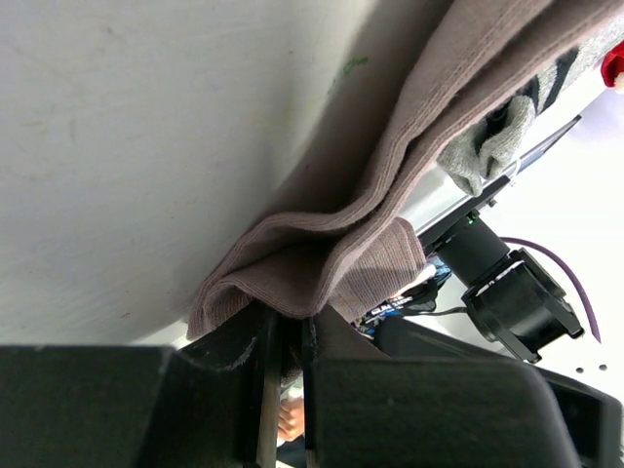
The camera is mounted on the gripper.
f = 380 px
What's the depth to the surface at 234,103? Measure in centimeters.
6.1 centimeters

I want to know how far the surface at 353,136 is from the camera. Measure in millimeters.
99 millimeters

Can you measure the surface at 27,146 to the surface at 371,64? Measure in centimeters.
6.2 centimeters

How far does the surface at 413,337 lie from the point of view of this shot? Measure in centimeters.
13.8 centimeters

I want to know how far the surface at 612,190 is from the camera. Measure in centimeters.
54.4 centimeters

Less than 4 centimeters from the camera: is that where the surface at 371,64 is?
no

